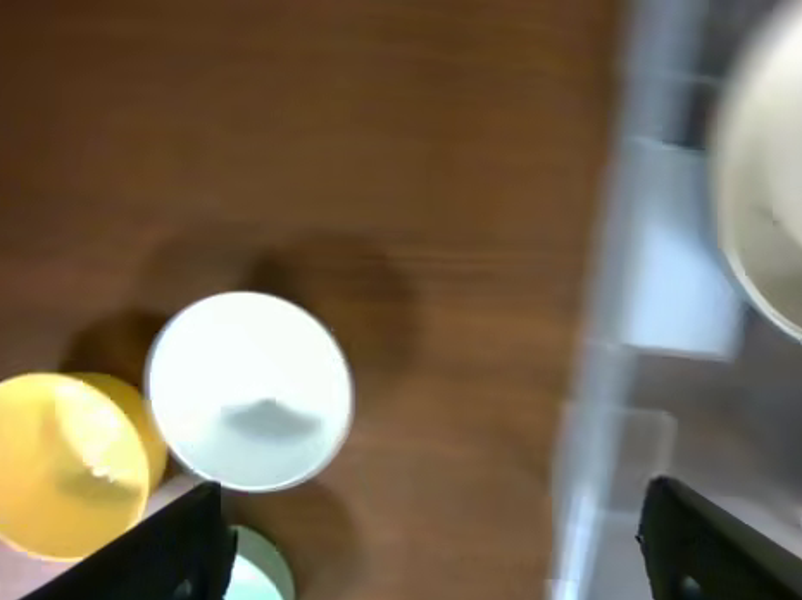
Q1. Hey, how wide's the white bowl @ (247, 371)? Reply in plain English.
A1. 0.120 metres

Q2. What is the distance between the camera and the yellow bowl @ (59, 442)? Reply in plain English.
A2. It's roughly 0.379 metres from the lens.

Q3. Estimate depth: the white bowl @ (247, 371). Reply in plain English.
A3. 0.366 metres from the camera.

